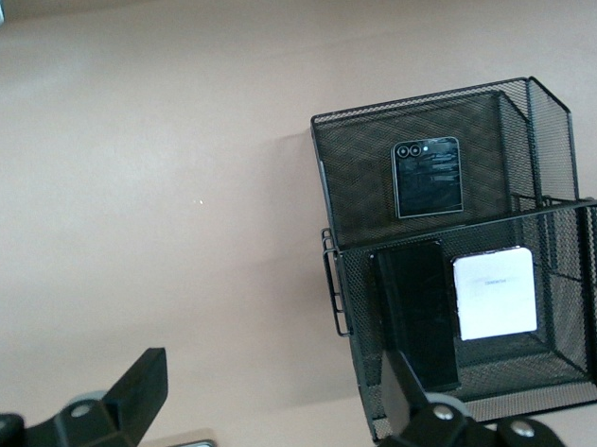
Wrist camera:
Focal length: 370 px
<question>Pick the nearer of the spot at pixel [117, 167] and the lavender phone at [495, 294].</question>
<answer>the lavender phone at [495, 294]</answer>
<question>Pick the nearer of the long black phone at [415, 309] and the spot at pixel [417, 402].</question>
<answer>the spot at pixel [417, 402]</answer>
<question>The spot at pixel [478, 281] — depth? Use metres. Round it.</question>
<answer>approx. 0.35 metres</answer>
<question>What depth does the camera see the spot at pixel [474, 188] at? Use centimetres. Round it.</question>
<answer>approx. 47 centimetres</answer>
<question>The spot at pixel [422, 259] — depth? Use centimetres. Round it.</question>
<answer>approx. 35 centimetres</answer>
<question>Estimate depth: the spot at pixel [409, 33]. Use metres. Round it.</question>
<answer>approx. 0.46 metres</answer>
